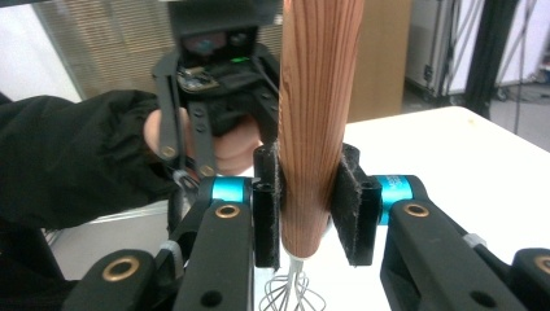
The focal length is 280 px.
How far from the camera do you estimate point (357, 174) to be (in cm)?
7.9

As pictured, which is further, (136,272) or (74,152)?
(74,152)

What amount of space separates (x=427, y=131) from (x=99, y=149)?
52.6 centimetres

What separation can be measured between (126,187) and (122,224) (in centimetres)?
142.0

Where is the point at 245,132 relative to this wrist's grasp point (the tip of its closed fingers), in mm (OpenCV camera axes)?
(-30, -23, 95)

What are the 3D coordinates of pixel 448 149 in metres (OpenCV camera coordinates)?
(0.289, -0.009, 0.469)

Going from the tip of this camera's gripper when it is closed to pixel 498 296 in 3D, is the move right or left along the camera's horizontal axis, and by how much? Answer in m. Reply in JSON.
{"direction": "right", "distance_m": 0.027}

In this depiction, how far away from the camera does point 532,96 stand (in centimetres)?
199.1

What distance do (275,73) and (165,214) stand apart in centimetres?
147.6

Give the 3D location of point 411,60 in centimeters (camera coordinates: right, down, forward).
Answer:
(104.5, -72.4, 214.8)

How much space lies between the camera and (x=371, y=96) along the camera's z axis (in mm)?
1897

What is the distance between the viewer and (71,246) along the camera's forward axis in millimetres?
1383

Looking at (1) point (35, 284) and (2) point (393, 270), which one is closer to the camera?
(2) point (393, 270)

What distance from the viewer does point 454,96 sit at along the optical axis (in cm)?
190.2

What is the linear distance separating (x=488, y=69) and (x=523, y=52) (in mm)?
1023

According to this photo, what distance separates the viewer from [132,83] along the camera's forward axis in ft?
7.470

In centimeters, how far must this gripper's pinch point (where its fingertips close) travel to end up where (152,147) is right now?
16.9

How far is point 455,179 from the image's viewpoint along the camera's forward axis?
0.402m

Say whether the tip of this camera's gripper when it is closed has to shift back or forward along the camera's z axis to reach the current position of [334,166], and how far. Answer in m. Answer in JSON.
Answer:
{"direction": "back", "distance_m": 0.029}

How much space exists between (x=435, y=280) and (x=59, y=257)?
5.704 feet

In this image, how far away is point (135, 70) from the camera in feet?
7.299

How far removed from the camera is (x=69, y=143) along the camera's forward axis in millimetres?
256

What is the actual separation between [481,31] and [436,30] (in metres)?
0.778

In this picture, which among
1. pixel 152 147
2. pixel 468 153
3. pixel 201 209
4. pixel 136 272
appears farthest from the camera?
pixel 468 153

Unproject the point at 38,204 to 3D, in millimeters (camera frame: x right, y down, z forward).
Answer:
(-226, 47, 267)

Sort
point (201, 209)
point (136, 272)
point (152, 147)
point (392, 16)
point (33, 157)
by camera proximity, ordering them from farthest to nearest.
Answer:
point (392, 16), point (33, 157), point (152, 147), point (201, 209), point (136, 272)

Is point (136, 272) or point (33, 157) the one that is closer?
point (136, 272)
